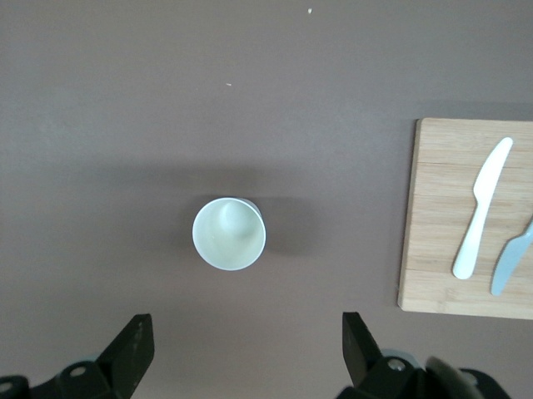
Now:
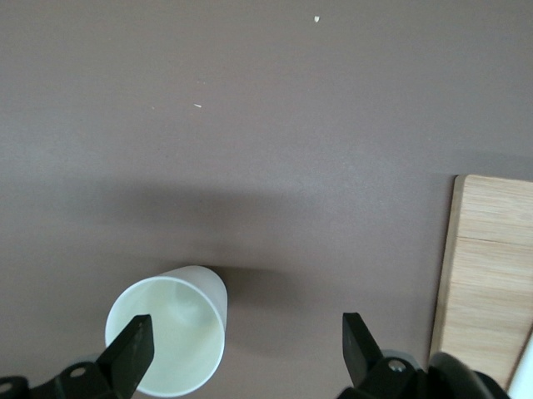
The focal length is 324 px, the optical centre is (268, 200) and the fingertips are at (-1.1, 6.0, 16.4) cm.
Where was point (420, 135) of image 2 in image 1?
[390, 91]
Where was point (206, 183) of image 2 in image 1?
[239, 141]
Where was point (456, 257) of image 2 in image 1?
[418, 177]
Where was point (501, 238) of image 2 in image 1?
[448, 161]
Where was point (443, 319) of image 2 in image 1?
[410, 220]
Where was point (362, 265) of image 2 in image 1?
[354, 189]
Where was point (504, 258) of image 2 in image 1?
[451, 174]
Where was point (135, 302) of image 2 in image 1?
[203, 223]
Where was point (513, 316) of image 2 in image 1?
[458, 214]
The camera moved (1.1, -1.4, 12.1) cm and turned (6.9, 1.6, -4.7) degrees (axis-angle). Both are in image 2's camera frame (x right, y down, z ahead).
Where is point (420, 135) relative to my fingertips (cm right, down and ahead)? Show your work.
Match in image 1: (390, 91)
Lens distortion: small
Without the rotation = (390, 91) rotated by (-6.9, -1.6, 4.7) degrees = (383, 143)
Shift in x = 383 - 420 = -37 px
Pixels from centre = 383 - 268 = 115 px
Depth = (focal length * move right - pixels from centre * move ahead) / shift = (324 * 1.1 - 115 * 12.1) / (-37) = (356.4 - 1391.5) / (-37) = -1035.1 / (-37) = 28.0 cm
Right of the camera = (x - centre x) * depth / focal length = (420 - 268) * 28.0 / 324 = 13.1 cm
Down from the camera = (y - centre y) * depth / focal length = (135 - 200) * 28.0 / 324 = -5.6 cm
Offset = (right, down, depth) - fingertips = (13.1, -5.6, 28.0) - (-1.1, 6.0, 16.4) = (14.2, -11.6, 11.6) cm
Between the fingers? no
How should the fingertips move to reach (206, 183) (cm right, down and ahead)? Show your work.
Match in image 1: (239, 141)
Lens distortion: small
Without the rotation = (239, 141) rotated by (-6.9, -1.6, 4.7) degrees = (234, 178)
Shift in x = 234 - 206 = 28 px
Pixels from centre = 234 - 268 = -34 px
Depth = (focal length * move right - pixels from centre * move ahead) / shift = (324 * 1.1 - (-34) * 12.1) / 28 = (356.4 - (-411.4)) / 28 = 767.8 / 28 = 27.4 cm
Right of the camera = (x - centre x) * depth / focal length = (206 - 268) * 27.4 / 324 = -5.2 cm
Down from the camera = (y - centre y) * depth / focal length = (183 - 200) * 27.4 / 324 = -1.4 cm
Offset = (right, down, depth) - fingertips = (-5.2, -1.4, 27.4) - (-1.1, 6.0, 16.4) = (-4.1, -7.4, 11.0) cm
Between the fingers? no
